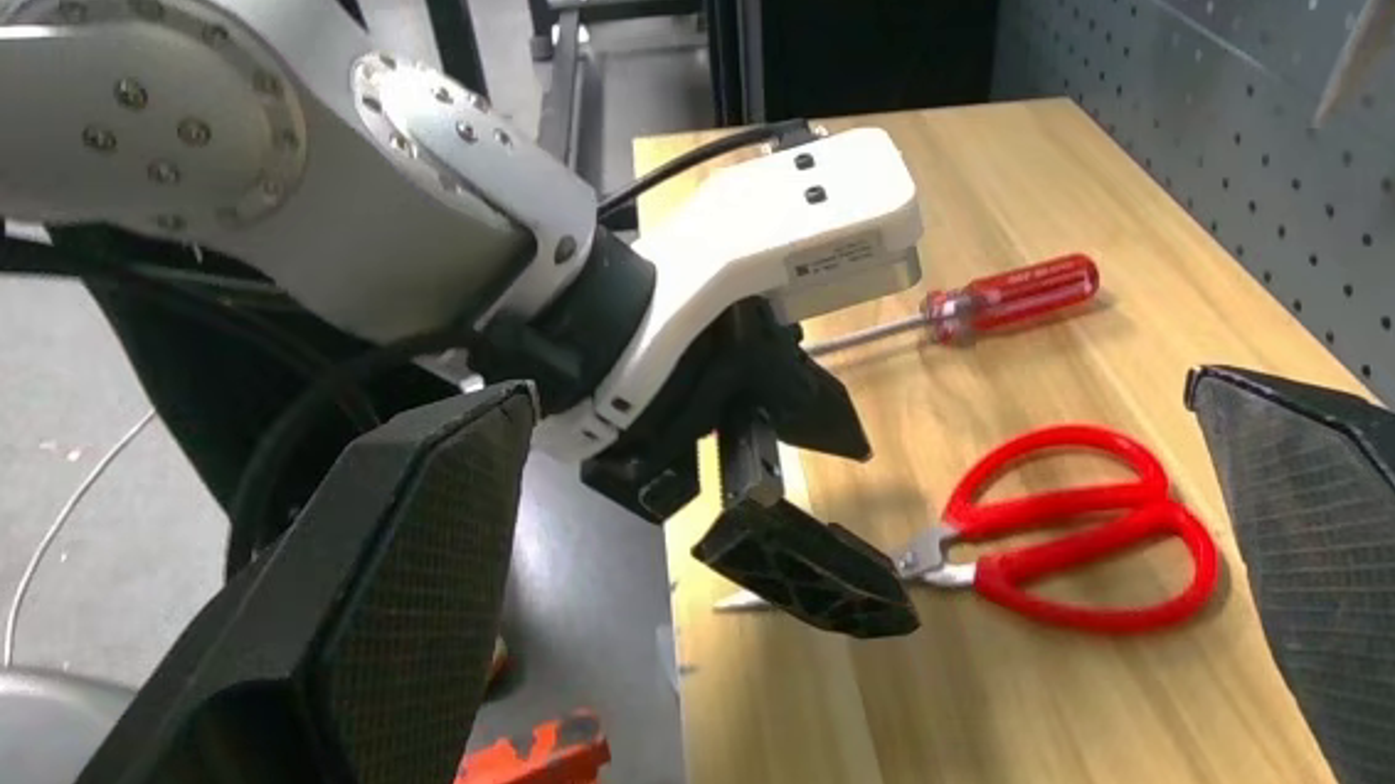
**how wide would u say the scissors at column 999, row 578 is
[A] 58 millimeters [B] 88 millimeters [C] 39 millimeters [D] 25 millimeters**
[B]

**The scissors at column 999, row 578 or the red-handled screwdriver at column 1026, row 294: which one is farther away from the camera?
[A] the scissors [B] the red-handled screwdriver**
[B]

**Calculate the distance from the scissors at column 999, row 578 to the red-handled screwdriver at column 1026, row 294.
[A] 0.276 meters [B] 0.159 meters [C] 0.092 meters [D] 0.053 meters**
[B]

